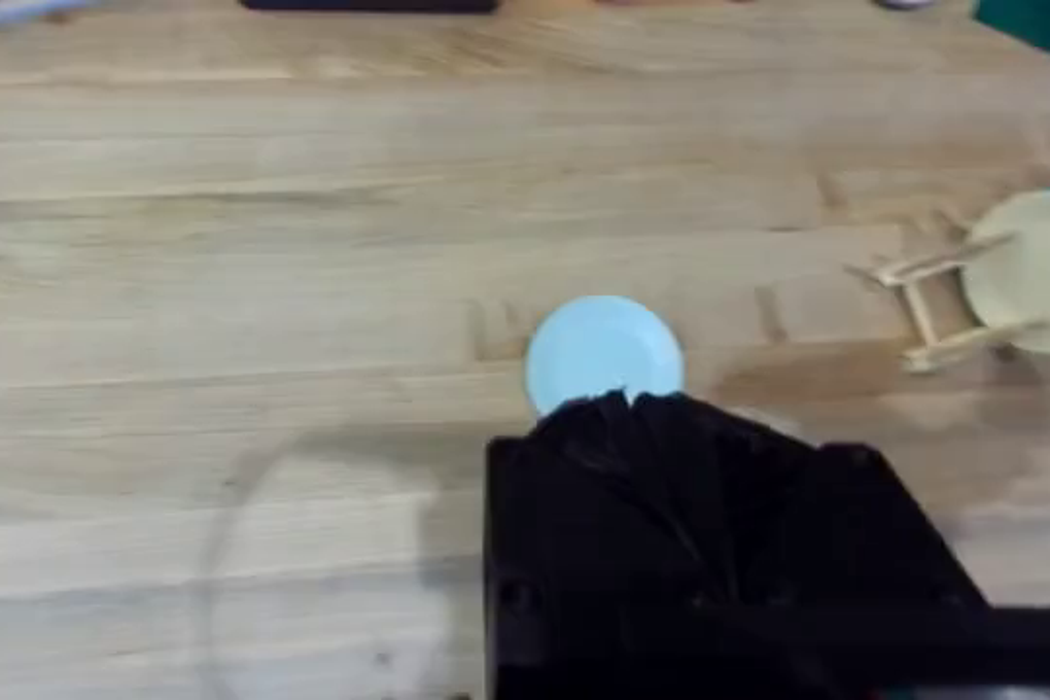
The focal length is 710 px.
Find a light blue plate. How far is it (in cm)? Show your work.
Pixel: (605, 354)
Edge pixels: (525, 363), (676, 336)
Span in the image = sqrt((676 - 525)^2 + (363 - 336)^2) = 153 px
True span: about 11.5 cm
Distance = focal length * true span / span in the image = 710 * 11.5 / 153 = 53.4 cm
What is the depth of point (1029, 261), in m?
0.499
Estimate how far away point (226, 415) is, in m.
0.500
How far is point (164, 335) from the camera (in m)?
0.507
